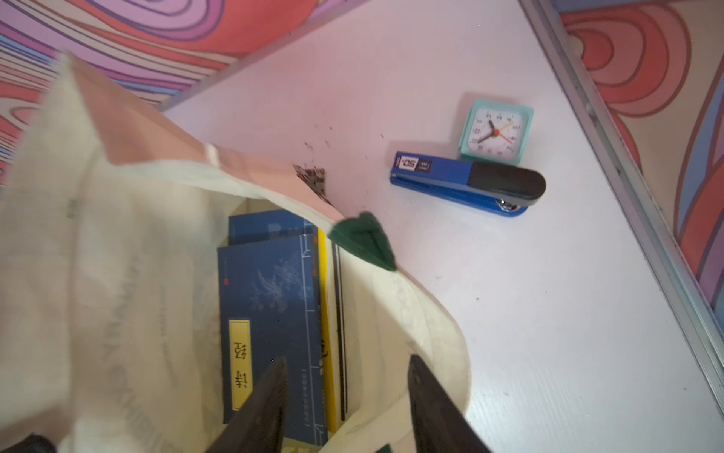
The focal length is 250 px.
Input: Suppose the yellow title label near 240,326 is slid to the right in the camera's view while the gripper stays still. Relative to the gripper, is the yellow title label near 240,326 moving away from it or toward it?
Output: toward it
Input: Which of the image's two halves, right or left, should you print if you want the small teal clock near 494,139 out of the print?
Output: left
Input: When the gripper slides sideways to push the yellow title label near 240,326, which side of the gripper leads, right or left, from the camera's view?
Output: left
Input: Of left or right, which half of the picture lacks the small teal clock near 494,139?
Output: left
